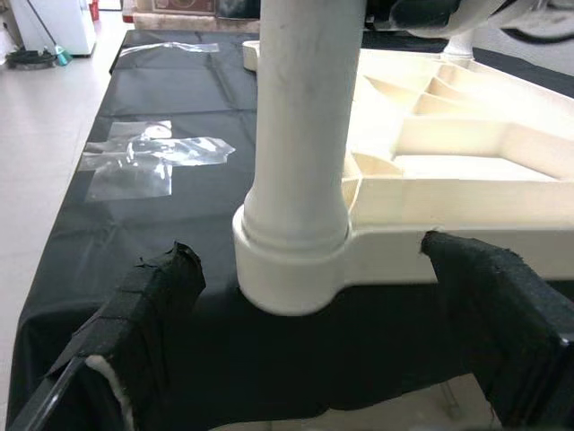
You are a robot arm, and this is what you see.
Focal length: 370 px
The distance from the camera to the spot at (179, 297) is 88 millimetres.
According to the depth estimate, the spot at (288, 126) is 134 millimetres from the camera.
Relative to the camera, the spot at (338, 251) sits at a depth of 165 millimetres.
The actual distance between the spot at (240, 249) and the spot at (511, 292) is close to 120 millimetres.
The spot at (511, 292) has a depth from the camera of 68 millimetres.
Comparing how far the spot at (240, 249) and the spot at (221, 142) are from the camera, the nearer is the spot at (240, 249).
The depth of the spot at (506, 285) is 69 millimetres.
